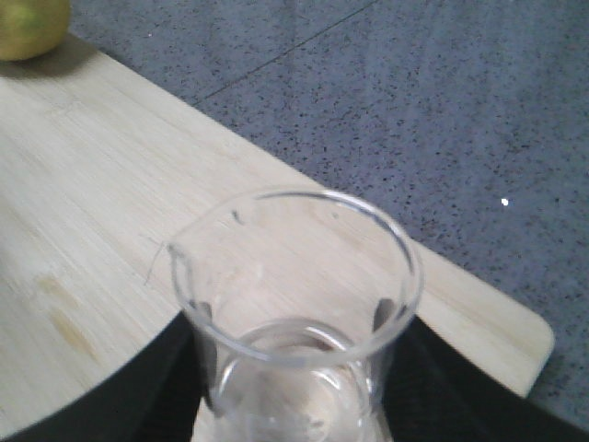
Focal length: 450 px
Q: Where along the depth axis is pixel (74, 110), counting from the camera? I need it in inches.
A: Approximately 9 in.
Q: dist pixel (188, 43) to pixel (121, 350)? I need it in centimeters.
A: Somewhere around 24 cm.
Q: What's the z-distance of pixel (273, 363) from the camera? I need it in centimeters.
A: 7 cm from the camera.
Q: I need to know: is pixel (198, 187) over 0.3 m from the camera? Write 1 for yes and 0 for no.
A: 0
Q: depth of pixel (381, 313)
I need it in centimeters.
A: Close to 11 cm.
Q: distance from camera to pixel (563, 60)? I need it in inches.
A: 12 in.
